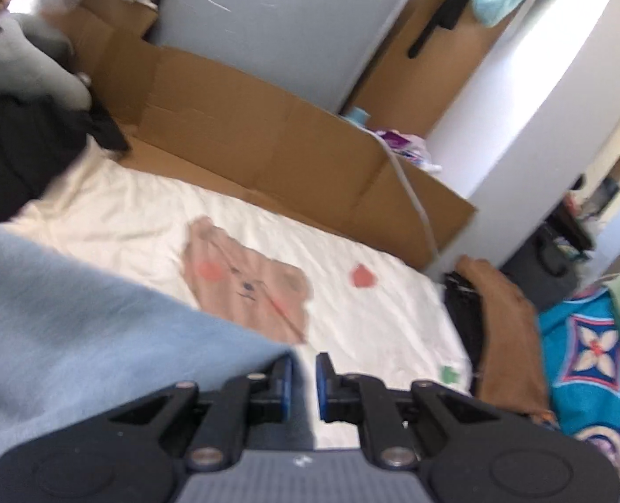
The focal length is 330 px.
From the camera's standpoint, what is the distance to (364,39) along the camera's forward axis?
53.2 cm

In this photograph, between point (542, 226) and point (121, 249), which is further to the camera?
point (542, 226)

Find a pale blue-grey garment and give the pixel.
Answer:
(64, 326)

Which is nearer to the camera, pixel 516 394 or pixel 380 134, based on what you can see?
pixel 516 394

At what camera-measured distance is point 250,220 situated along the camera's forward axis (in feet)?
1.73

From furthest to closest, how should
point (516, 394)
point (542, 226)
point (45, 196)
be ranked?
point (542, 226), point (516, 394), point (45, 196)

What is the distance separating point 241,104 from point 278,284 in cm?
36.6

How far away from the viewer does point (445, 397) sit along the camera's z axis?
8.0 cm

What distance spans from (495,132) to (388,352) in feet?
1.87

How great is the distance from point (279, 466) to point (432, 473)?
0.098 feet

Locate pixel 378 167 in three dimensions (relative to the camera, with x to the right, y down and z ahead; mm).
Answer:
(135, -168, 616)

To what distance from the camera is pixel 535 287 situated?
0.85 meters

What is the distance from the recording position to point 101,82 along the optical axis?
500mm

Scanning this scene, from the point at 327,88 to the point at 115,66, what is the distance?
0.44 metres

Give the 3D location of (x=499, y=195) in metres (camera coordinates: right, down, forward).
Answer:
(0.448, -0.141, 0.666)

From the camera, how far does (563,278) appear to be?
852 millimetres

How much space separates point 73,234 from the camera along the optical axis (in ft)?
1.06

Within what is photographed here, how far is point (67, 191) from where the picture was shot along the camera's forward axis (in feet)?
1.14
